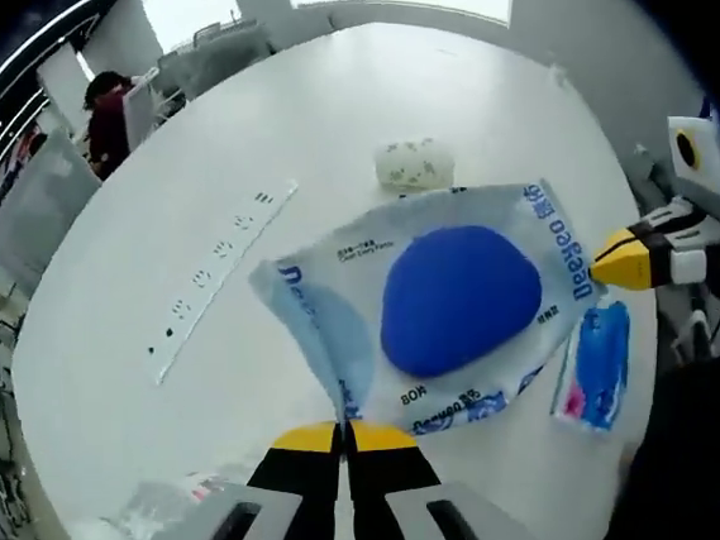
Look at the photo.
[request] Compute the norm of the vector from the white table at (341, 127) to pixel (408, 349). [m] Answer in JSON.
[reply] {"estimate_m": 0.403}
[request] which one closer to camera, the white table at (341, 127) or pixel (475, 439)? Answer in JSON.
[reply] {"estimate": "pixel (475, 439)"}
[request] How far apart, point to point, are pixel (186, 449) and pixel (342, 153)? [m] Answer in JSON.
[reply] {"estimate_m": 0.421}
[request] distance from camera to pixel (186, 449)? [m] Answer in JSON.
[reply] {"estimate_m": 0.186}
[request] What distance separates pixel (342, 153) from the camera? [m] Answer in JSON.
[reply] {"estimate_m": 0.364}
[request] Along the viewing direction, how far away is pixel (552, 271)? [m] Answer in JSON.
[reply] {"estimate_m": 0.142}
